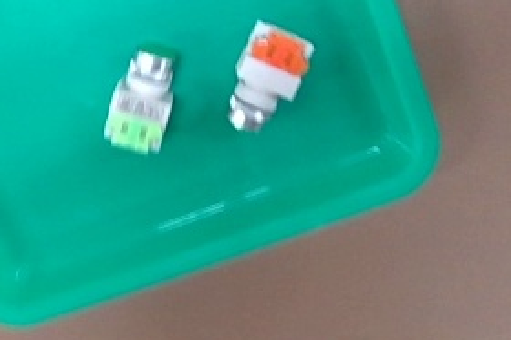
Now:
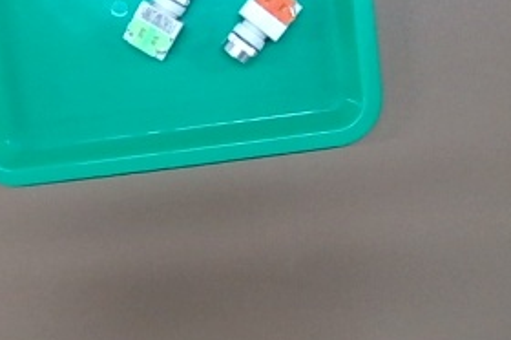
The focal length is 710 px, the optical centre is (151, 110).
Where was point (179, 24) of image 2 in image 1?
[168, 102]
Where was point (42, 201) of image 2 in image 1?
[68, 324]
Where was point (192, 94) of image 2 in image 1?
[206, 170]
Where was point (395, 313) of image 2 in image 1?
out of view
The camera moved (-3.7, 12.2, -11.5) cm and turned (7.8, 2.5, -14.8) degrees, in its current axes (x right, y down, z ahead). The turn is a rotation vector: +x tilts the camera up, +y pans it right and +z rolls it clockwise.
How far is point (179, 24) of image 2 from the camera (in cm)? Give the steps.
Match in image 1: (168, 102)
Lens distortion: small
Without the rotation = (168, 102) rotated by (-7.8, -2.5, 14.8) degrees = (126, 199)
Parallax in y = 199 - 24 = 175 px
Pixels from centre = 199 - 110 = 89 px
Depth = (focal length * move down - pixels from centre * move ahead) / parallax = (710 * 12.2 - 89 * (-11.5)) / 175 = (8662 - (-1023.5)) / 175 = 9685.5 / 175 = 55.3 cm
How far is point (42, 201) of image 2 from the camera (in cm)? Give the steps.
Match in image 1: (68, 324)
Lens distortion: small
Without the rotation = (68, 324) rotated by (-7.8, -2.5, 14.8) degrees = (-36, 401)
Parallax in y = 401 - 201 = 200 px
Pixels from centre = 401 - 110 = 291 px
Depth = (focal length * move down - pixels from centre * move ahead) / parallax = (710 * 12.2 - 291 * (-11.5)) / 200 = (8662 - (-3346.5)) / 200 = 12008.5 / 200 = 60.0 cm
